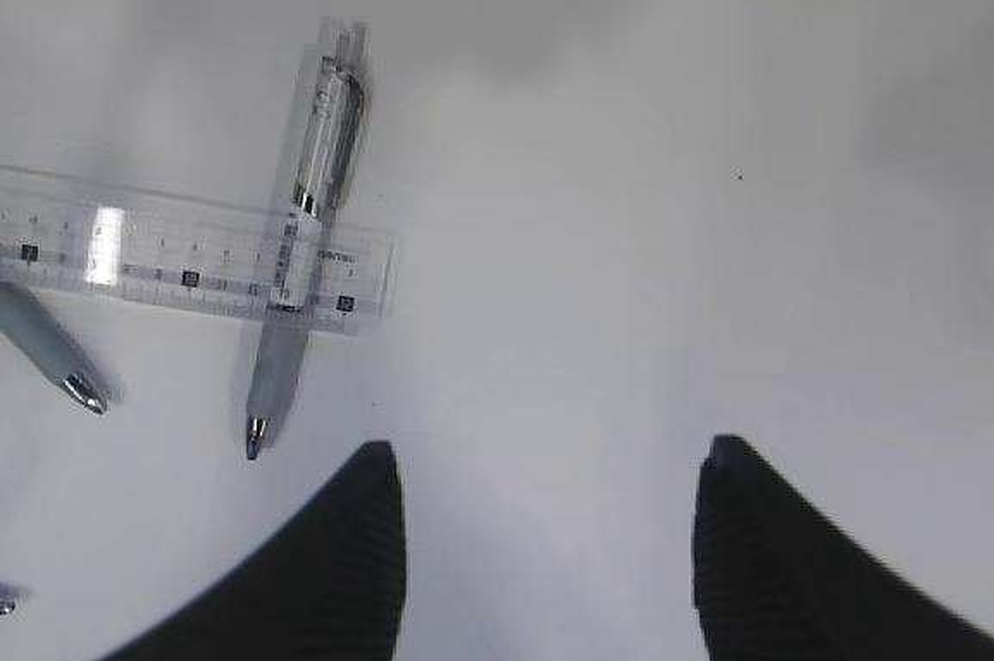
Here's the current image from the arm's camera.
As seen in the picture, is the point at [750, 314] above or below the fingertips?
In the picture, the point at [750, 314] is above the fingertips.
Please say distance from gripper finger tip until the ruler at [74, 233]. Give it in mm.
224 millimetres from the fingertips.
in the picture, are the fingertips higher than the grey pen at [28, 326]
No.
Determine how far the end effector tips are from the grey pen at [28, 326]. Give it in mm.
Distance is 233 millimetres.
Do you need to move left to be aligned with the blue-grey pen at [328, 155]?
Yes
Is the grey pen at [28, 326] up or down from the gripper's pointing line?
It's down.
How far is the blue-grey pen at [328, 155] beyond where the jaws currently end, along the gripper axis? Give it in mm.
177 millimetres or so.
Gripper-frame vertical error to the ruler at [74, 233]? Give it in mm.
It's 26 millimetres down in the gripper's frame.
